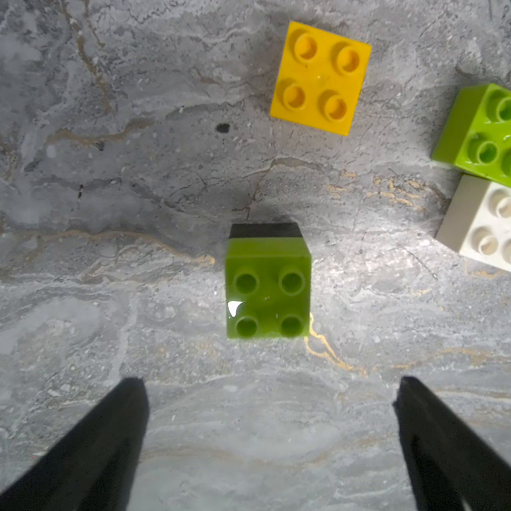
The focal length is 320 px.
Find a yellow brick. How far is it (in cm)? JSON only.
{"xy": [324, 61], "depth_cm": 11.8}
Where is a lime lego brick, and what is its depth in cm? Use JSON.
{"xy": [499, 127], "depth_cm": 12.8}
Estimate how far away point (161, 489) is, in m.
0.187
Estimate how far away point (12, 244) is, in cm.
14.8
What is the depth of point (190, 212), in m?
0.149
